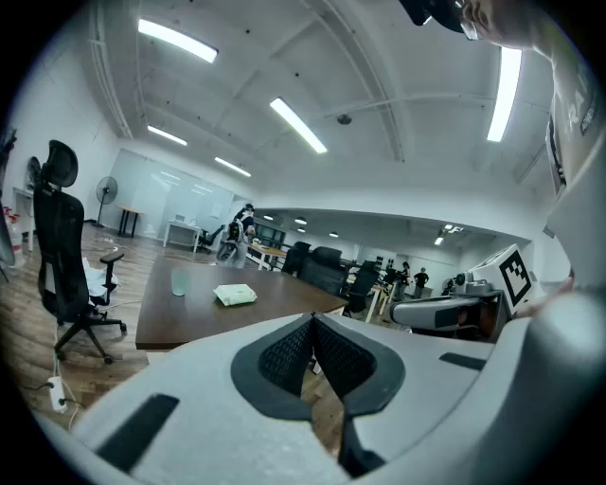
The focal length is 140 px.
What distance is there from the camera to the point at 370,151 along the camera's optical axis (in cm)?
283.9

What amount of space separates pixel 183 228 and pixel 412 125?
6592mm

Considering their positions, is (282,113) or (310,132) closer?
(282,113)

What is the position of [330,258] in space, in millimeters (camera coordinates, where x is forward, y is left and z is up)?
(1377, -223, -150)

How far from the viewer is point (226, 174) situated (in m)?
4.655

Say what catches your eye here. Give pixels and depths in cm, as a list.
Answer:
- small wipes pack [236,296]: 58.1 cm

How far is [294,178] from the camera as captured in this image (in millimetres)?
4422

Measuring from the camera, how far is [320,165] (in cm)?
382.0

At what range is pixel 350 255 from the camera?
466.1cm

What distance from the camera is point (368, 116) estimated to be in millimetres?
2002

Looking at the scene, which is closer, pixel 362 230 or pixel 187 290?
pixel 187 290

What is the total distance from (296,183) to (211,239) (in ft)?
10.827

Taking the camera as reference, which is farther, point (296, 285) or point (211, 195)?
point (211, 195)

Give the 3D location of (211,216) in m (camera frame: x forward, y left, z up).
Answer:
(4.579, 3.487, 0.952)

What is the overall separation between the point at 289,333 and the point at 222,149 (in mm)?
6045

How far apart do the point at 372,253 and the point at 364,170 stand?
2902 mm

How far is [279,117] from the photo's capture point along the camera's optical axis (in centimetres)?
268.6

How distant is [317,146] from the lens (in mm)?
2228
